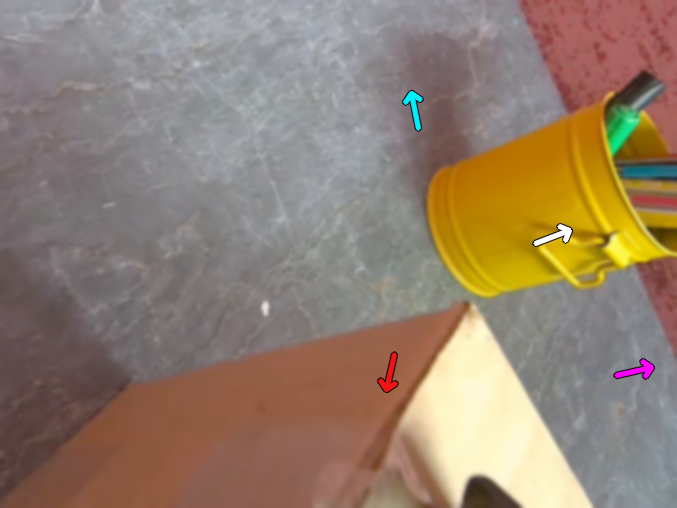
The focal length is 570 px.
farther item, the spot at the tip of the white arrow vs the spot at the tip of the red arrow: the spot at the tip of the white arrow
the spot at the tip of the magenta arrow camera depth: 594 millimetres
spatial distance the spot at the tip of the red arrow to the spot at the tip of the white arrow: 279 millimetres
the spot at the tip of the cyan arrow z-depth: 452 millimetres
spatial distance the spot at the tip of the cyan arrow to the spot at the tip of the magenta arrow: 321 millimetres
